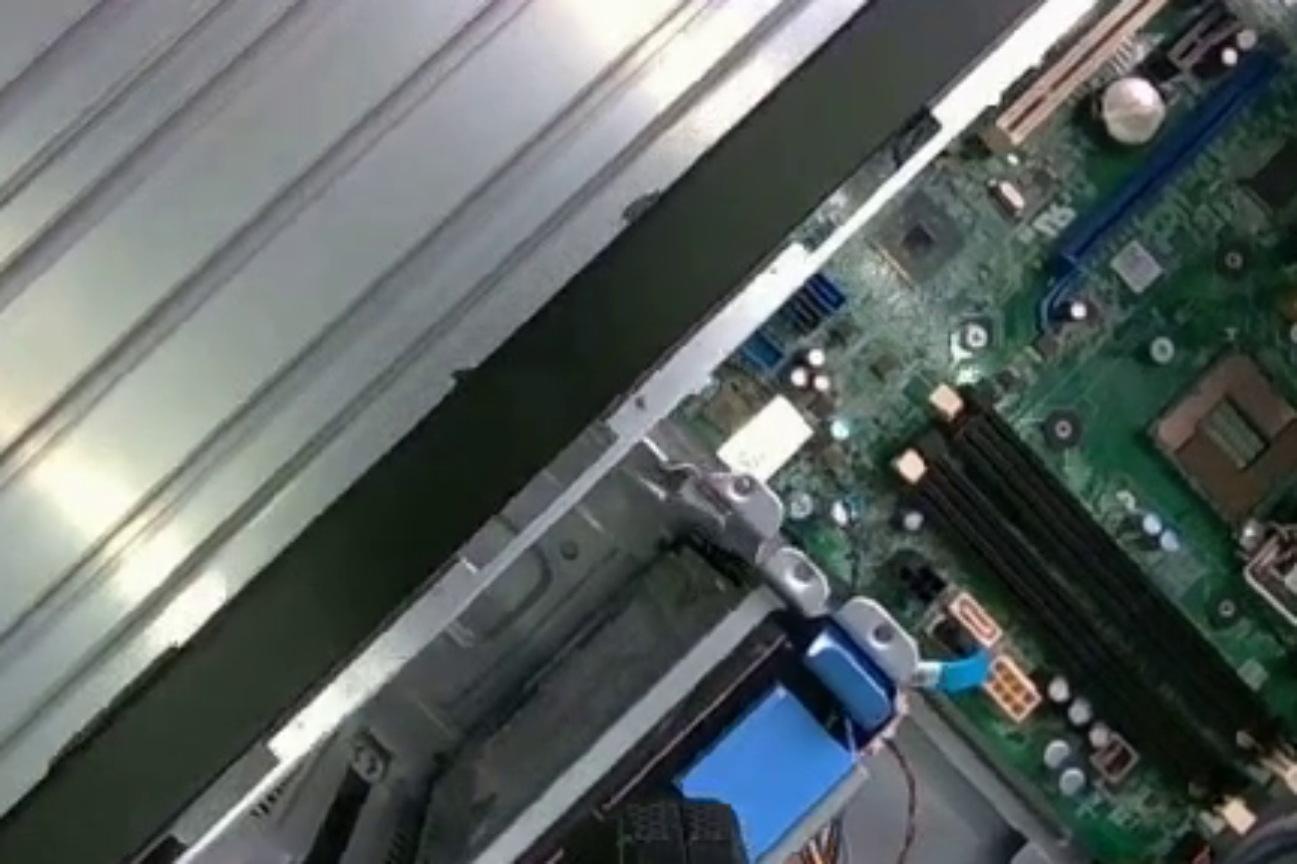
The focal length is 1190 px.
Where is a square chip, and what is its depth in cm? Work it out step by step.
Pixel: (1235, 438)
Edge pixels: (1194, 390), (1281, 490)
Apparent span = sqrt((1281 - 1194)^2 + (490 - 390)^2) = 133 px
Physical span: about 4.0 cm
Distance = focal length * physical span / apparent span = 1190 * 4.0 / 133 = 35.8 cm
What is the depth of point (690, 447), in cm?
35.1
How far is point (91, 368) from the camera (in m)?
0.358
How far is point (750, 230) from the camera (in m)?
0.194
